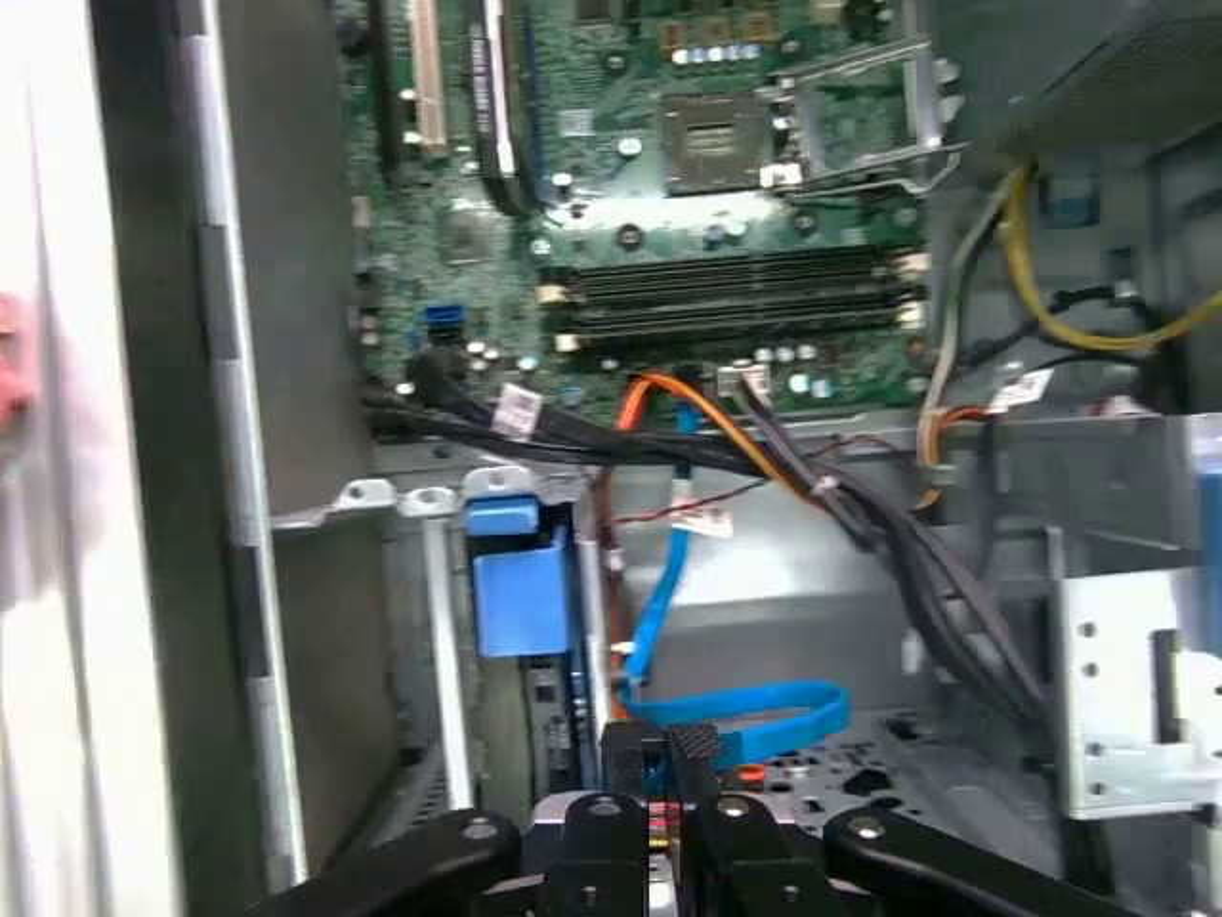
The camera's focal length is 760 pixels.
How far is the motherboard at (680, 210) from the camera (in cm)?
33.4
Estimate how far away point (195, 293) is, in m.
0.17
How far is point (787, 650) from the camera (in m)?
0.35
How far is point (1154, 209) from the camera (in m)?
0.34
